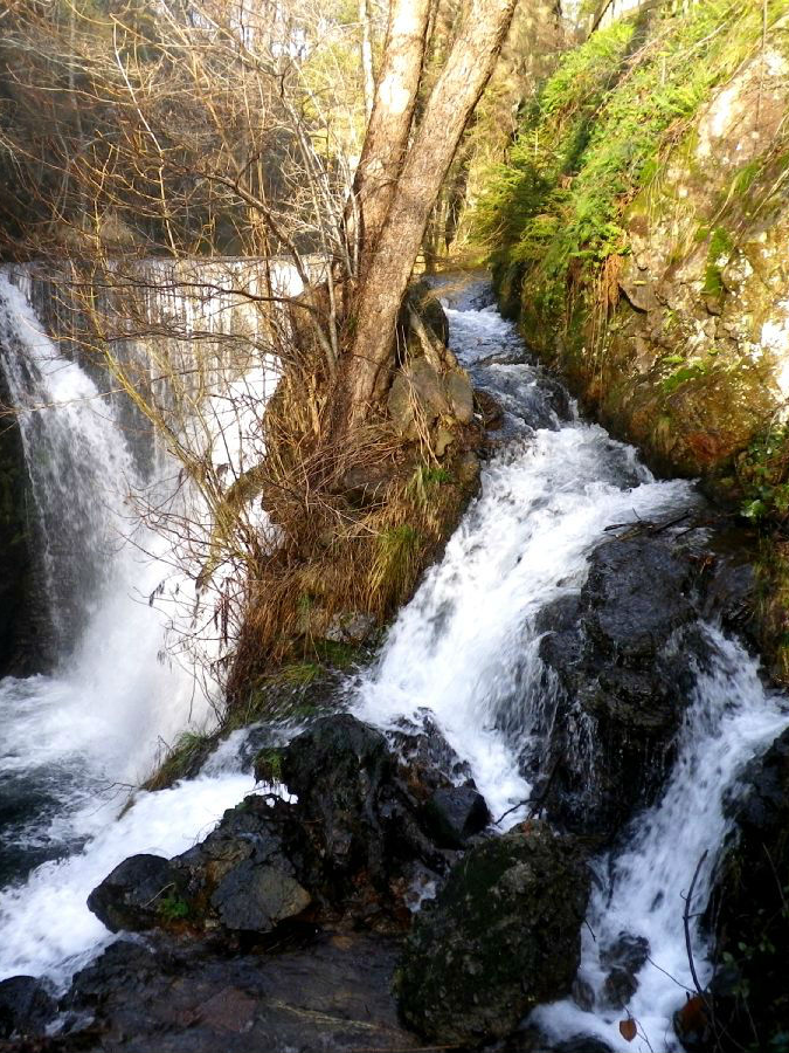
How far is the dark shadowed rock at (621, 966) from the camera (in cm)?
370.6
